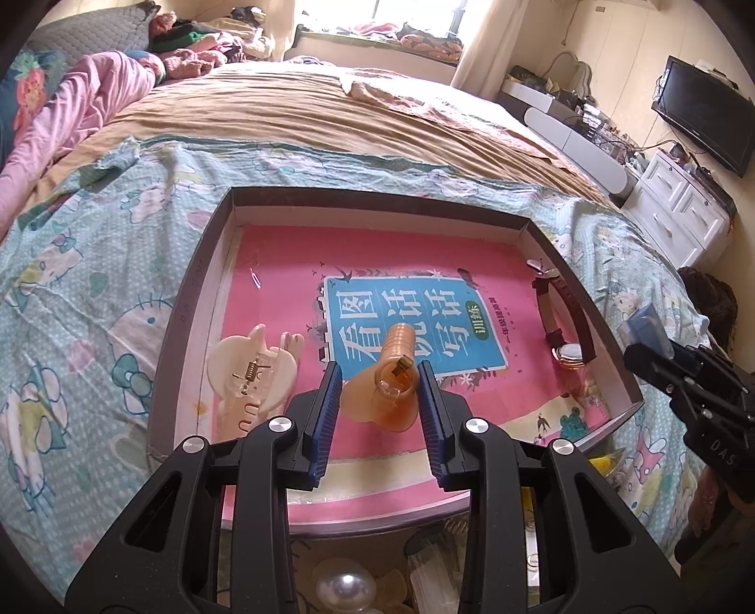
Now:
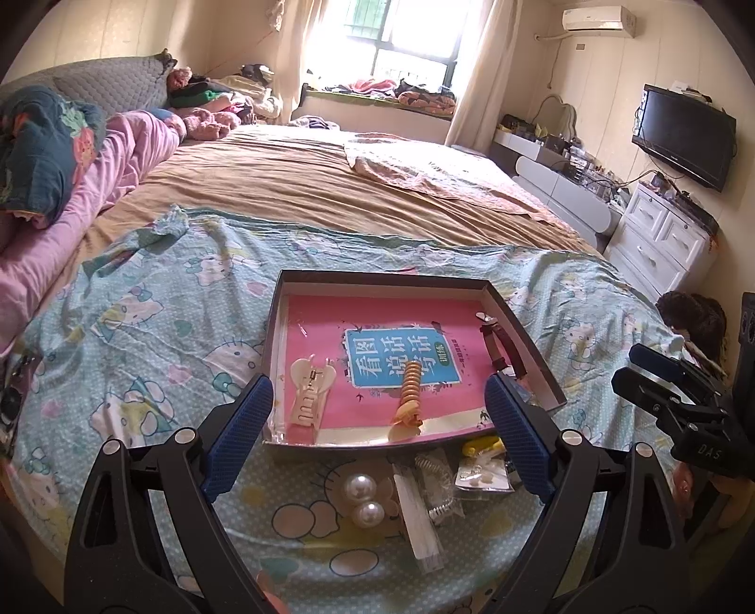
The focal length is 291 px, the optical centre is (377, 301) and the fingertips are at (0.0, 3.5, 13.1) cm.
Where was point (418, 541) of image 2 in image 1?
out of view
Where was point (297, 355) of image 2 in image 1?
[240, 322]
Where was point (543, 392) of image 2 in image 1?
[611, 383]
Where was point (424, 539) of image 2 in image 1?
out of view
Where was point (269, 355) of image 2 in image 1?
[188, 322]
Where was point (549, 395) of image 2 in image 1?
[620, 389]
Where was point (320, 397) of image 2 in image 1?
[270, 405]
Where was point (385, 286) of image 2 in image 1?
[389, 214]
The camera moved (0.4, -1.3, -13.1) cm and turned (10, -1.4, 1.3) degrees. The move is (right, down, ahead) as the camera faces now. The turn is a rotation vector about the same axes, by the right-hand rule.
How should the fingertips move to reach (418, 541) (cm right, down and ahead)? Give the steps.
Match in image 1: out of view, so can't triangulate
Estimated depth: about 14.5 cm
Right of the camera: about 2.8 cm
Down from the camera: about 16.1 cm
From the fingertips = (right, down, depth) - fingertips = (2.8, 16.1, 14.5) - (0.0, 3.5, 13.1) = (2.8, 12.6, 1.4) cm
If I closed now, would that point be between the fingertips? no
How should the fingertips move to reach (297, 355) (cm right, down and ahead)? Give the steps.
Match in image 1: (240, 322)
Lens distortion: too large to triangulate
Estimated depth: about 29.5 cm
Right of the camera: about -8.4 cm
Down from the camera: about 5.7 cm
From the fingertips = (right, down, depth) - fingertips = (-8.4, 5.7, 29.5) - (0.0, 3.5, 13.1) = (-8.4, 2.2, 16.4) cm
If I closed now, would that point be between the fingertips? no
